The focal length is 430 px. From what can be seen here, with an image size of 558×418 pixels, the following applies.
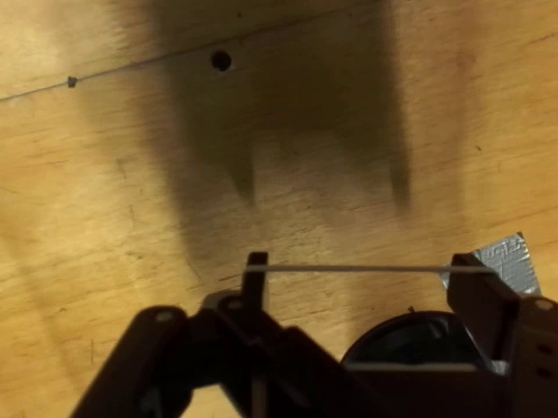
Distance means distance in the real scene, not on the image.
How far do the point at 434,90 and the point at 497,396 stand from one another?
15.0 centimetres

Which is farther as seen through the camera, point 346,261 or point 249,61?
point 346,261

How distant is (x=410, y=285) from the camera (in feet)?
0.774

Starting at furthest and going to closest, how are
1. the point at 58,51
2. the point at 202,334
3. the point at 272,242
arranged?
1. the point at 272,242
2. the point at 58,51
3. the point at 202,334

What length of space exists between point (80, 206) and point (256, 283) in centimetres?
12.4

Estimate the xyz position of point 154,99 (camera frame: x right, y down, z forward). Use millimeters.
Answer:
(-57, -51, 198)

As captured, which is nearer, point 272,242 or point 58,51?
point 58,51

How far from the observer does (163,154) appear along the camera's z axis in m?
0.207

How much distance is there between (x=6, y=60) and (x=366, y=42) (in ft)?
0.524

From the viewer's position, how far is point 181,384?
11.3 centimetres

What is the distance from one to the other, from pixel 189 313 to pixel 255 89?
0.126 m

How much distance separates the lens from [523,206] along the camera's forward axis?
222mm

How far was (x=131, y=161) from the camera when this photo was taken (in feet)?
0.679

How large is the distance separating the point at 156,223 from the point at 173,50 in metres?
0.085

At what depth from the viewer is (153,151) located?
20.6 centimetres

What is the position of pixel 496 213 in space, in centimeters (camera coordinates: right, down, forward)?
(11.4, 0.2, 22.3)

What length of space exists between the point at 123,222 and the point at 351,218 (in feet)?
0.384

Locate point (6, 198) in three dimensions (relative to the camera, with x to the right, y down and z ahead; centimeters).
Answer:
(-13.5, -0.5, 21.1)

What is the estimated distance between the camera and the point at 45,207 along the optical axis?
0.701 feet

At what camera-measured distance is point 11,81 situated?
19.2 centimetres

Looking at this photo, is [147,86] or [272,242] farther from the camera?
[272,242]

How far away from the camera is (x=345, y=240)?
225 mm

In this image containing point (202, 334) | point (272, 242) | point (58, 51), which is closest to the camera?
point (202, 334)
